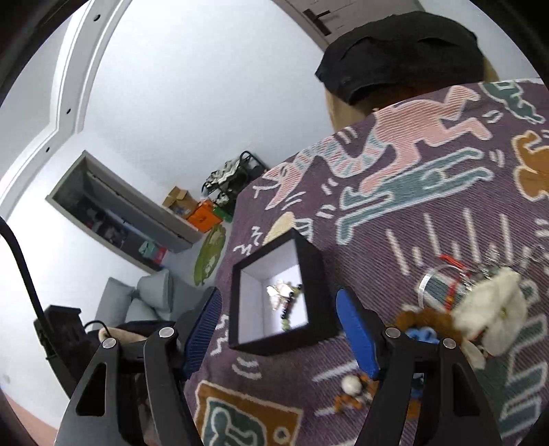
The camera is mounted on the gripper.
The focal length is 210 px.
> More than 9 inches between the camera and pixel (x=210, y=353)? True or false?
true
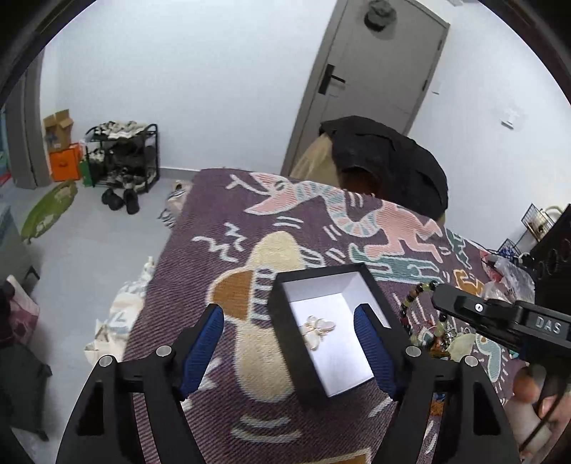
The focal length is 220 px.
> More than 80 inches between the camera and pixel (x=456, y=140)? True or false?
false
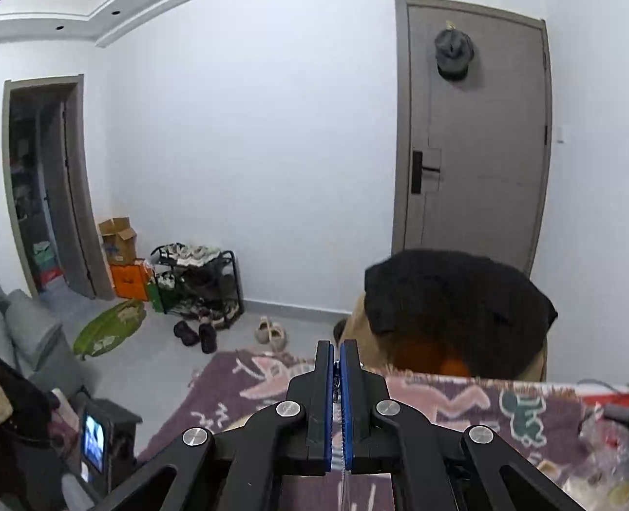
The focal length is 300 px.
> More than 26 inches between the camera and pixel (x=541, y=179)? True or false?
true
